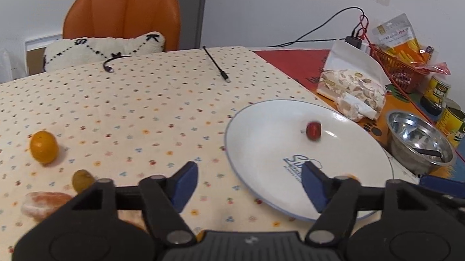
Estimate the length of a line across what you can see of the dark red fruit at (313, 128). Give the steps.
True size ≈ 2.7 cm
Opposite edges: (313, 121), (313, 141)
Apparent size = 141 − 121 = 20 px
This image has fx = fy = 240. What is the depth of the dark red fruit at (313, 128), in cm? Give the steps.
Distance from the camera = focal length × true size / apparent size = 240 × 2.7 / 20 = 32.4 cm
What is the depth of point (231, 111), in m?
0.37
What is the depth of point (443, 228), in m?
0.05
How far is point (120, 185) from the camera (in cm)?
21.7
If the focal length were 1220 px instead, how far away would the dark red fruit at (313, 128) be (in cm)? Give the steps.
Distance from the camera = focal length × true size / apparent size = 1220 × 2.7 / 20 = 164.7 cm
